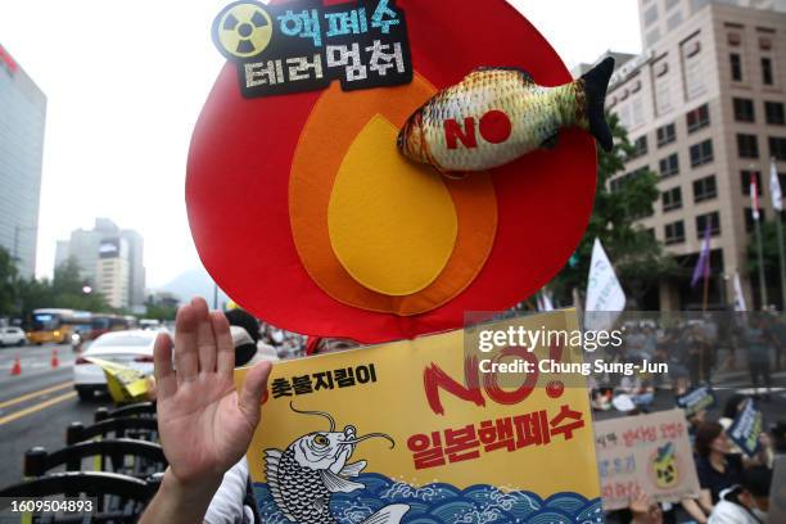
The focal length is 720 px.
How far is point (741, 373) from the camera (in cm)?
163.1
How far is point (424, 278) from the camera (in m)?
1.430
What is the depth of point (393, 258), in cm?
142.3
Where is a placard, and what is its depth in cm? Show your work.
Location: (645, 459)
Edges: (599, 460), (692, 457)
Size in the image = √((692 - 599)² + (460 - 457)²) = 93 px
Actual size ≈ 38.0 cm
Distance = focal length × actual size / size in the image = 720 × 38.0 / 93 = 294.2 cm
